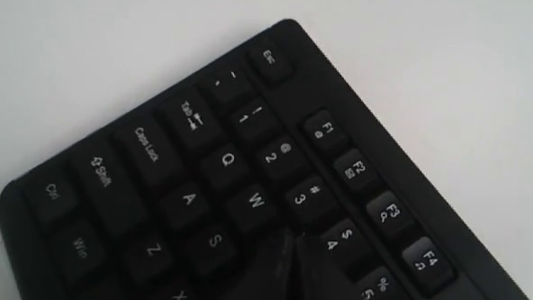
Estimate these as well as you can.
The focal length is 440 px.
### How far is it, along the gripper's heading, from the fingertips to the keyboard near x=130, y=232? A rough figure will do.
4 centimetres

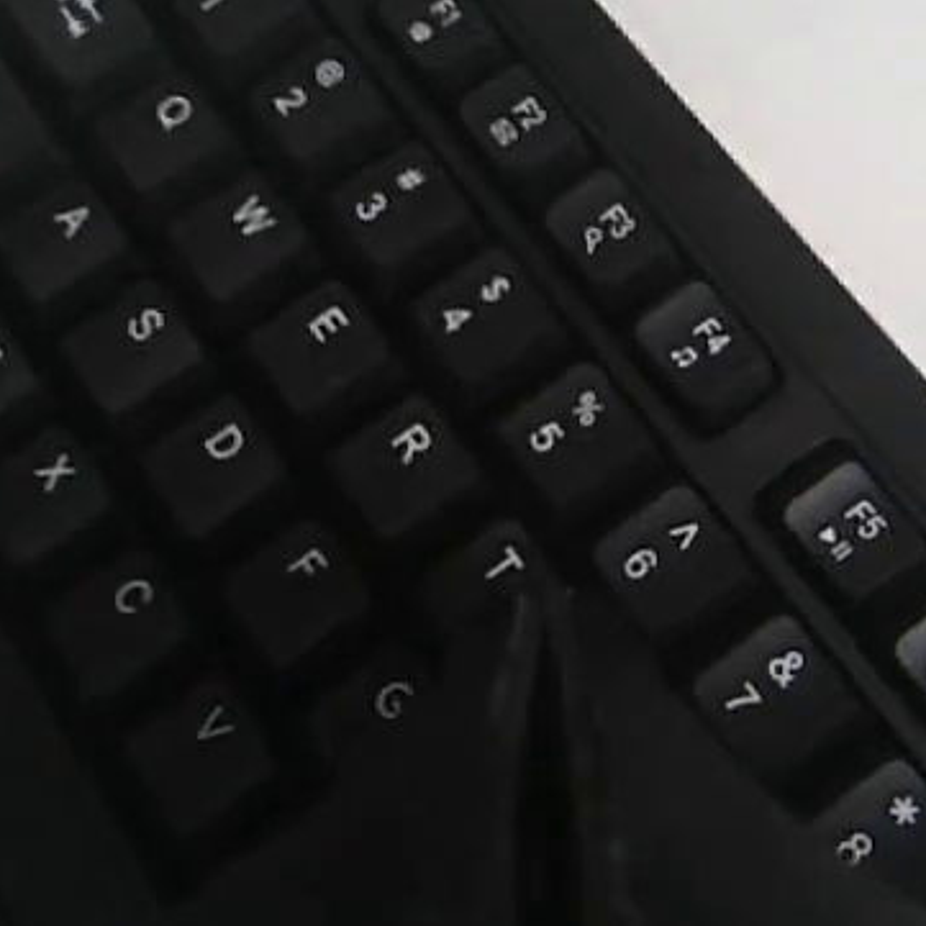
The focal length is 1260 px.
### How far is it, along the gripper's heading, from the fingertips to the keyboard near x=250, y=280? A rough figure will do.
6 centimetres

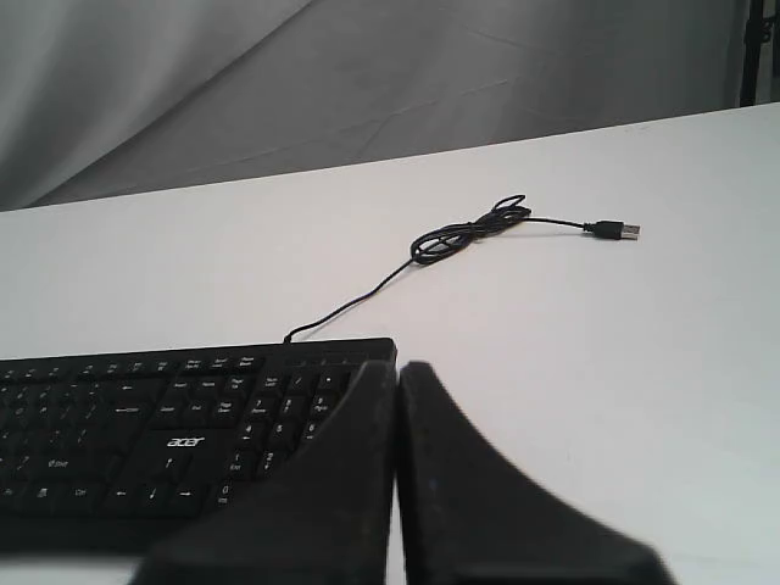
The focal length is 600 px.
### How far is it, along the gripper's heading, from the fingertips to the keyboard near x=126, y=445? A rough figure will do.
20 centimetres

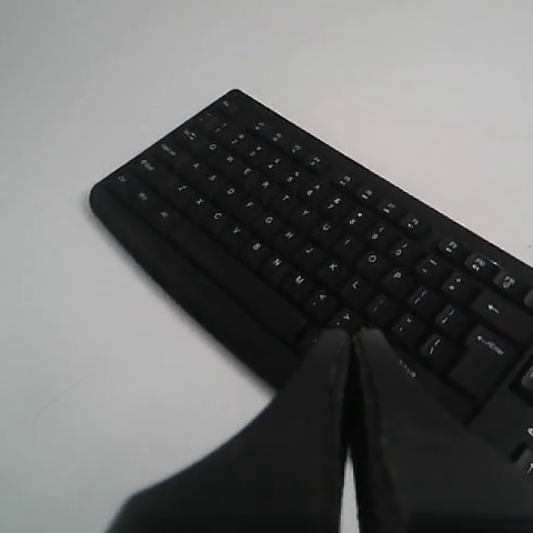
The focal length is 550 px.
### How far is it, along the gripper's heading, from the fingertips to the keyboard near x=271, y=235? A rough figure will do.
22 centimetres

